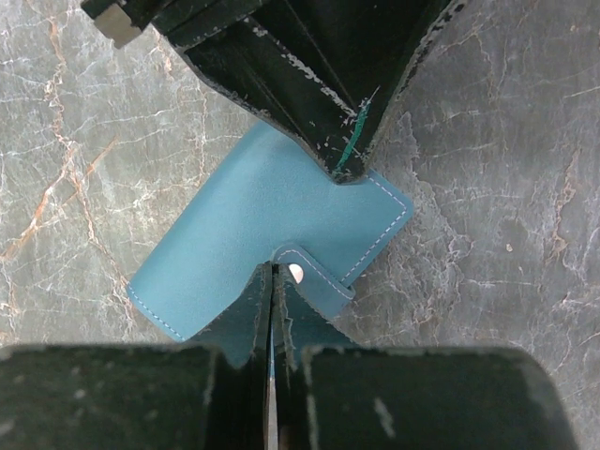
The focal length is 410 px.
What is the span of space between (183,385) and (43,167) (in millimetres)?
188

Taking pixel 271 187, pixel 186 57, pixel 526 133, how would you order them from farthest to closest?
pixel 526 133
pixel 271 187
pixel 186 57

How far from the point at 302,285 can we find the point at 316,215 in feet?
0.090

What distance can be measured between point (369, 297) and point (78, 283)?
140 mm

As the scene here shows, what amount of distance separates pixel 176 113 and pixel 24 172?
0.252 feet

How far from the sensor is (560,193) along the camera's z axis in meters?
0.186

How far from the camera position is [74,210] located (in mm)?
183

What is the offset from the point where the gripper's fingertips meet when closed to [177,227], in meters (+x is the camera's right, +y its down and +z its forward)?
(-0.040, -0.016, 0.017)

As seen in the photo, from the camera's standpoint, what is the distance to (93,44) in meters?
0.170

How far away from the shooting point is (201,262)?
0.161 m

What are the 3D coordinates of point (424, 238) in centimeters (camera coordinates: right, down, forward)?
(5.6, 0.6, 18.8)

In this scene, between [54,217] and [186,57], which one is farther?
[54,217]

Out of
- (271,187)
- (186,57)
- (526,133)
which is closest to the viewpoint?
(186,57)

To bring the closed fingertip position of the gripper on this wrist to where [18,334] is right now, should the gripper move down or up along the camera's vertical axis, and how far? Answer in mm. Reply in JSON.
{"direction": "down", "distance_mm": 37}

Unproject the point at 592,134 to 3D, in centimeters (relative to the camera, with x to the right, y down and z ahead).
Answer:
(12.6, -3.9, 18.1)

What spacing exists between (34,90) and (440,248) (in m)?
0.196

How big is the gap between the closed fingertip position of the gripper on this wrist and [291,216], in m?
0.024

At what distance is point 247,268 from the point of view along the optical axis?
0.159m

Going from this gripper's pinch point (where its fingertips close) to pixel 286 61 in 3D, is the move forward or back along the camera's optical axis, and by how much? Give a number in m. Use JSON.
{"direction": "back", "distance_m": 0.045}

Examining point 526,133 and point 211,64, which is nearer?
point 211,64

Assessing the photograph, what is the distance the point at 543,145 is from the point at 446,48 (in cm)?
6.0

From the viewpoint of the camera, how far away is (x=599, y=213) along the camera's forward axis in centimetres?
18.8

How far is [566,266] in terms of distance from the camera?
7.55 inches

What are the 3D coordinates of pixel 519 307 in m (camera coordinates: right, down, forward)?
(0.103, 0.039, 0.195)

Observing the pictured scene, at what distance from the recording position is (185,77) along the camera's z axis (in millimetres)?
173

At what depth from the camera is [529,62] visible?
175 millimetres

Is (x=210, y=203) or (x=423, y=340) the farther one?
(x=423, y=340)
